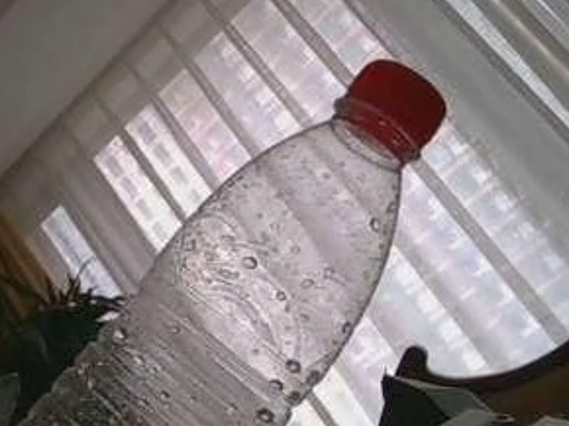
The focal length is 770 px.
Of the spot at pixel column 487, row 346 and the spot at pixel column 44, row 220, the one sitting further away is the spot at pixel column 44, row 220.
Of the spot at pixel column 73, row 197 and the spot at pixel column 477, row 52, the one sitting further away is the spot at pixel column 73, row 197.
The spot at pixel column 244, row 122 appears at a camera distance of 2.66 metres.
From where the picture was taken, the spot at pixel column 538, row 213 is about 2.37 metres away.
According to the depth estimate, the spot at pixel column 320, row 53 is 2.57 metres from the camera.
